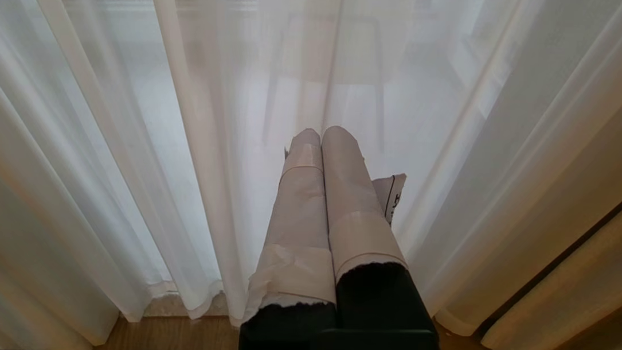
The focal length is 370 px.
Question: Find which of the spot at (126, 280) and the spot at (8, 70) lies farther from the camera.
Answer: spot at (126, 280)

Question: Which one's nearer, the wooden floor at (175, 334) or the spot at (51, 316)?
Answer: spot at (51, 316)

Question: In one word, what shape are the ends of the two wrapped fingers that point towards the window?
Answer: Rounded

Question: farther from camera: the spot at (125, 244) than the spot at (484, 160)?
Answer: yes

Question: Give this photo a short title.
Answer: Wrapped gripper facing sheer curtains

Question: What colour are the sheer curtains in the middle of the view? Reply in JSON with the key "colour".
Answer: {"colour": "white"}

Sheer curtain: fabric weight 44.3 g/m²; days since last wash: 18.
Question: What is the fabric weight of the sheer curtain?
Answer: The sheer curtain's fabric weight is 44.3 g/m².

